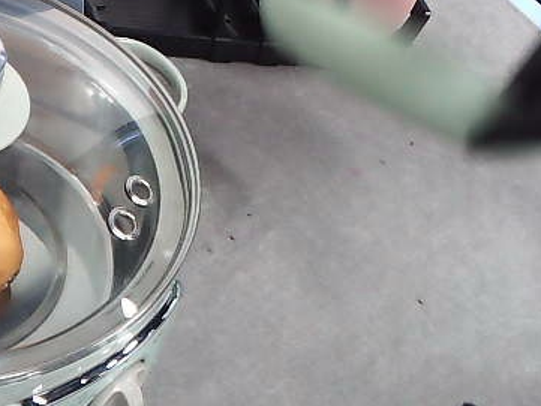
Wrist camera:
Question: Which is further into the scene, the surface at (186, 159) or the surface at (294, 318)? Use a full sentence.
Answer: Seen from the camera, of the surface at (186, 159) and the surface at (294, 318) the further one is the surface at (294, 318).

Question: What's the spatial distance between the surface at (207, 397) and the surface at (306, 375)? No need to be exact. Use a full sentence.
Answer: From the surface at (207, 397) to the surface at (306, 375) it is 8 centimetres.

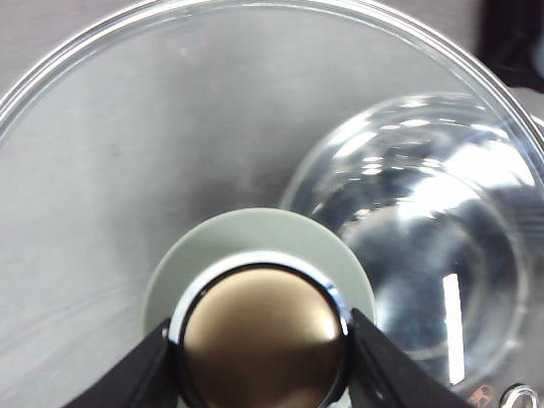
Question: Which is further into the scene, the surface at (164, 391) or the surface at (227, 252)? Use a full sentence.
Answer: Seen from the camera, of the surface at (164, 391) and the surface at (227, 252) the further one is the surface at (227, 252).

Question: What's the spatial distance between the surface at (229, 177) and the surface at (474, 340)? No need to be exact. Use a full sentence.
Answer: From the surface at (229, 177) to the surface at (474, 340) it is 26 centimetres.

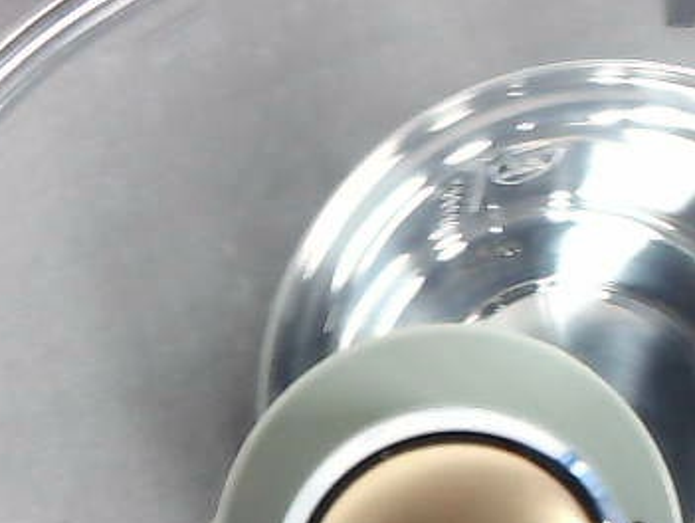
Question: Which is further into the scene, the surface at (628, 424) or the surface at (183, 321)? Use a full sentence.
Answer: Seen from the camera, of the surface at (628, 424) and the surface at (183, 321) the further one is the surface at (183, 321).

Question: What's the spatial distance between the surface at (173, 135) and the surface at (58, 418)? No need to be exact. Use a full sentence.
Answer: From the surface at (173, 135) to the surface at (58, 418) it is 15 centimetres.

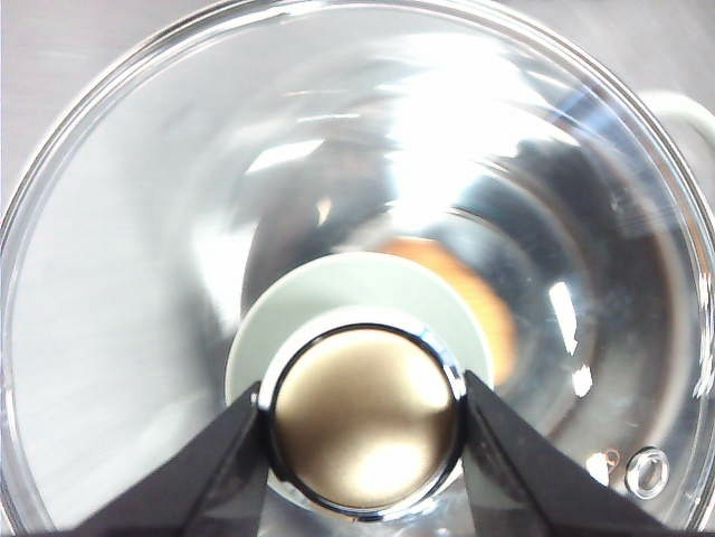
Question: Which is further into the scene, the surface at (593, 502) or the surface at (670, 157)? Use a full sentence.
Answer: Seen from the camera, of the surface at (593, 502) and the surface at (670, 157) the further one is the surface at (670, 157).

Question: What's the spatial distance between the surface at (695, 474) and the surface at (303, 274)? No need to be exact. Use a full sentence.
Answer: From the surface at (695, 474) to the surface at (303, 274) it is 15 centimetres.

